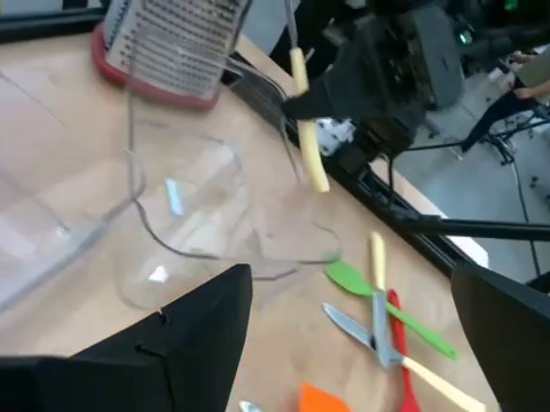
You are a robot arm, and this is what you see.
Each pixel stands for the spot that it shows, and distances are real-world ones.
As the crow flies, the spot at pixel [356, 201] to the spot at pixel [440, 302] is 19.6 cm.
In the comparison between the spot at pixel [540, 332] and the spot at pixel [356, 201], the closer to the camera is the spot at pixel [540, 332].
The estimated depth of the spot at pixel [461, 181] from the camera is 308.2 cm.
